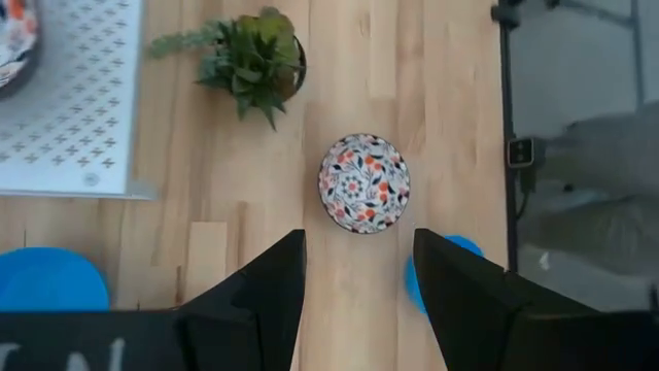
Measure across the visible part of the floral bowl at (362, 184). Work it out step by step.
Physical span ≈ 12.2 cm
Edges: (364, 134), (364, 233)
Span in pixels = 233 - 134 = 99 px
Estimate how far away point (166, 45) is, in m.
0.401
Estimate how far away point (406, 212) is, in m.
0.481
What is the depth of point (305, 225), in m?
0.435
